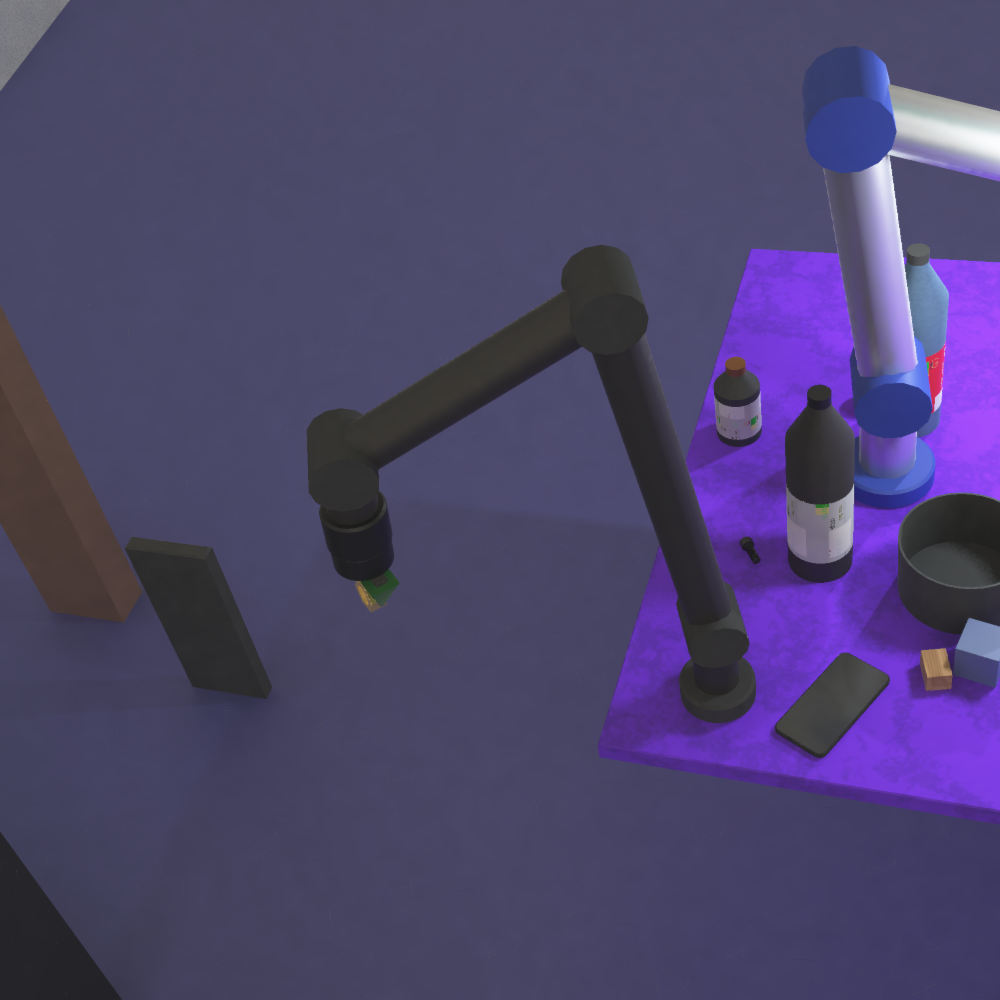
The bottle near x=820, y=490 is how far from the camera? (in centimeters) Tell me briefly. Roughly 192 centimeters from the viewpoint.
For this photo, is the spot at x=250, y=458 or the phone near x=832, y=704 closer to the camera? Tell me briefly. It's the phone near x=832, y=704.
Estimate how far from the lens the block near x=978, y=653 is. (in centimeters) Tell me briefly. Looks like 186 centimeters.
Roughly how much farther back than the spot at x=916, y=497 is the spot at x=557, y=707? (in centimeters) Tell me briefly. Depth difference is 99 centimeters.
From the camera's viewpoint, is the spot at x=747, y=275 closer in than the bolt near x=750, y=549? No
